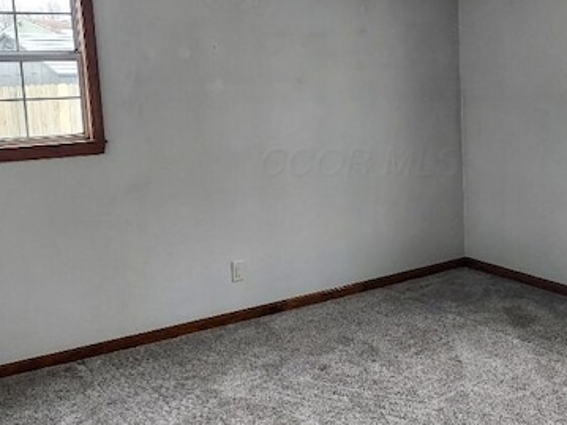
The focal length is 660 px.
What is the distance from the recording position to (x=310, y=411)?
3.08m

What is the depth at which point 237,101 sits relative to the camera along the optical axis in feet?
13.6

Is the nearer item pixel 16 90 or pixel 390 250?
pixel 16 90

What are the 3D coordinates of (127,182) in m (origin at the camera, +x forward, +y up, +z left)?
(3.91, 0.18, 0.89)

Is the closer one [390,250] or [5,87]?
[5,87]

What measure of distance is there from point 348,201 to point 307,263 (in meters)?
0.52

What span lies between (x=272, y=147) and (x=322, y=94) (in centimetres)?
52

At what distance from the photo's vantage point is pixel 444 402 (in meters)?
3.04

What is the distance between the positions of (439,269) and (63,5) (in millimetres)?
3194

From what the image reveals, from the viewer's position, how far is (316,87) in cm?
439

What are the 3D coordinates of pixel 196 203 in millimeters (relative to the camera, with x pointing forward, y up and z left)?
(4124, 64, 522)

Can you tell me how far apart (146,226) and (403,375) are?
1717 mm

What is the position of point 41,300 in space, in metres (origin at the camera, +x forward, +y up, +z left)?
(3.80, -0.47, 1.30)

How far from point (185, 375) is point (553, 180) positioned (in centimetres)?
265

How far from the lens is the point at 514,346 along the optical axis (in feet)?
11.7

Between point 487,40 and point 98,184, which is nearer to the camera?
point 98,184

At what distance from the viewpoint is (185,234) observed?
4119 mm

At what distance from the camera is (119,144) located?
3856 mm

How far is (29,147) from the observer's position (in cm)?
363

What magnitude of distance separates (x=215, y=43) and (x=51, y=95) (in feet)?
3.20

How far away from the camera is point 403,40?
183 inches
